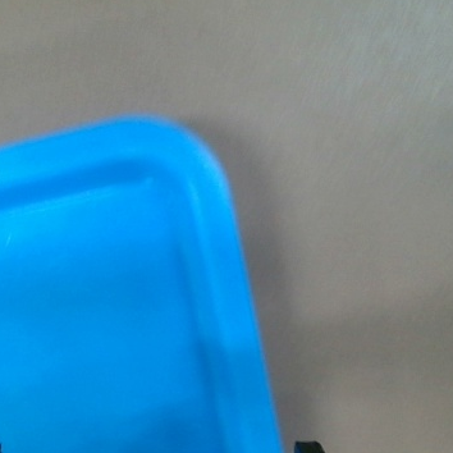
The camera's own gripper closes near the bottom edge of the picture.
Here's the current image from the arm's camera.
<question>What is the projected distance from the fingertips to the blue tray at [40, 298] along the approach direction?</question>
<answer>7 centimeters</answer>
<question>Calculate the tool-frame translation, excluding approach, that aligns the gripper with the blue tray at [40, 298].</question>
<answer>Left 5 centimeters, then up 4 centimeters</answer>
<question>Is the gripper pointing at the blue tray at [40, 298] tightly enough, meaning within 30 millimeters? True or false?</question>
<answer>False</answer>
